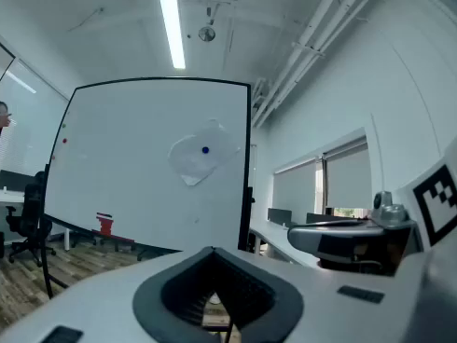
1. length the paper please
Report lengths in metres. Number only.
0.306
